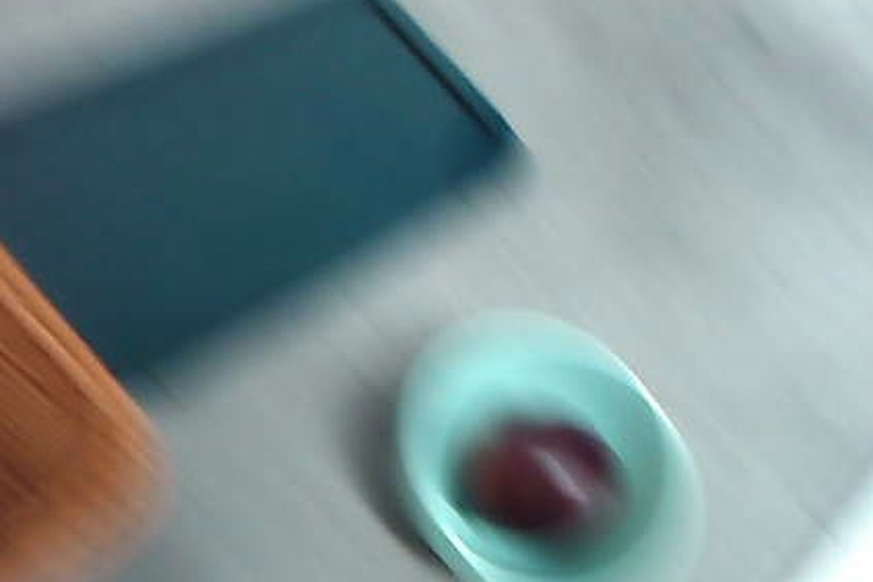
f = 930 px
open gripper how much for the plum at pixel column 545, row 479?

That'd be about 6.6 cm.

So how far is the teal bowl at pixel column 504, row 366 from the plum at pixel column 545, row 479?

Around 6.1 cm, point to point.

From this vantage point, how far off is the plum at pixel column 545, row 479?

Estimated at 38.5 cm.

